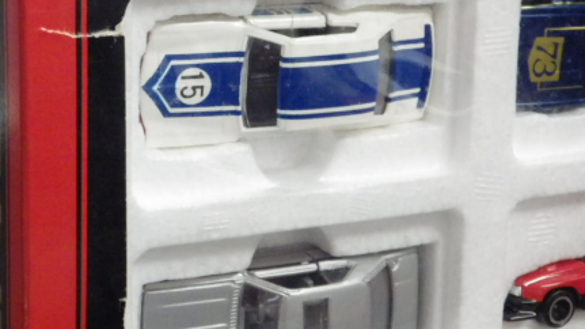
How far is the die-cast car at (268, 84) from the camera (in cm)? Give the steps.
Edges: (141, 87), (433, 54)
Actual span ≈ 6.4 cm
Span in pixels = sqrt((433 - 141)^2 + (87 - 54)^2) = 294 px
Focal length ≈ 1480 px
Depth = focal length * actual span / span in pixels = 1480 * 6.4 / 294 = 32.2 cm
